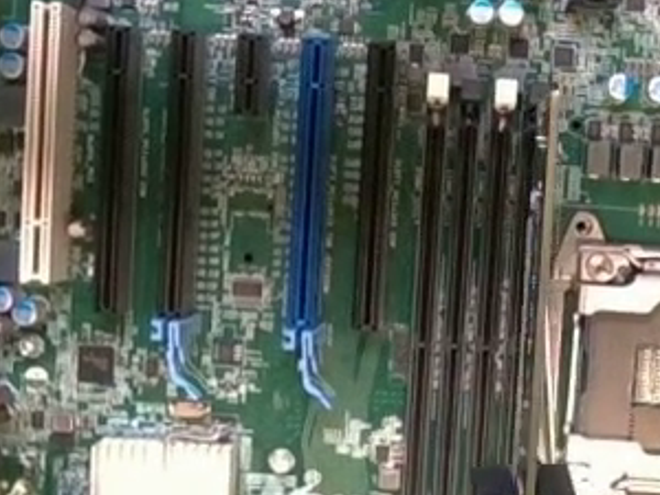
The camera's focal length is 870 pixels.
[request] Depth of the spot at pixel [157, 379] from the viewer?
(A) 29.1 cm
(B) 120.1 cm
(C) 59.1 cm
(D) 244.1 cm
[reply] (A)
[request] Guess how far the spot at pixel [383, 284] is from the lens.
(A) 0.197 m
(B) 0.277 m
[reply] (B)
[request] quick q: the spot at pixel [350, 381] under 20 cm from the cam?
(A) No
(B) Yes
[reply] (A)
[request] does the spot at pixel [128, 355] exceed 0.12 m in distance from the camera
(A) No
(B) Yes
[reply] (B)
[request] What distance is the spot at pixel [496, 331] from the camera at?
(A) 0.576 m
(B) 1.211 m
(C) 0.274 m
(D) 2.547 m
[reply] (C)
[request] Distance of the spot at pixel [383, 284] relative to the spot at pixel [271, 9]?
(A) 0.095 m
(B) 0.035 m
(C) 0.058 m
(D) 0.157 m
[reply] (A)
